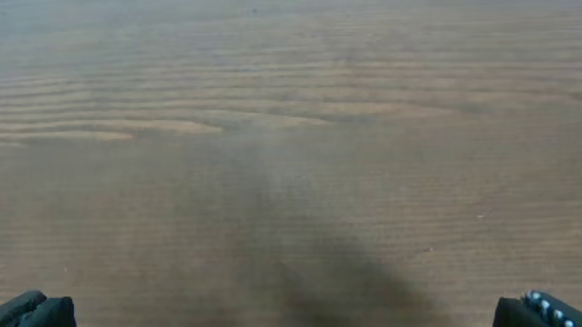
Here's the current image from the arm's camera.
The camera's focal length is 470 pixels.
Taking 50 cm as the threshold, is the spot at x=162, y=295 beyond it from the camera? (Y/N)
N

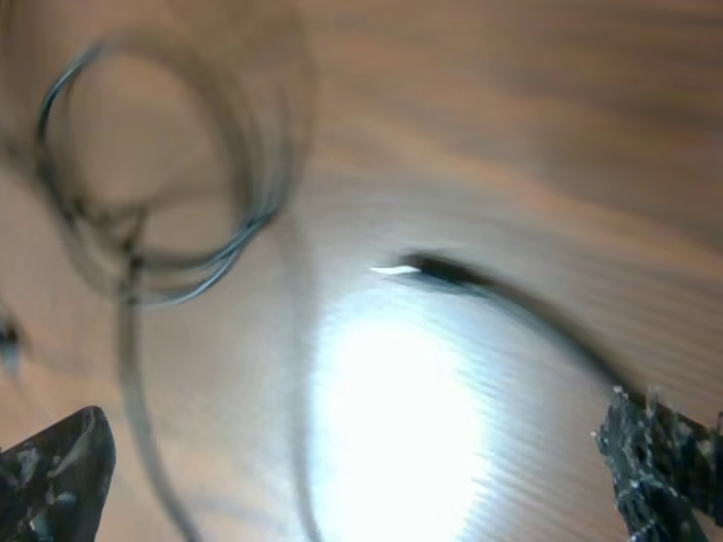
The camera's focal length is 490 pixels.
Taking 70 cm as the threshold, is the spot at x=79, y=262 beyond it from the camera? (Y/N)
N

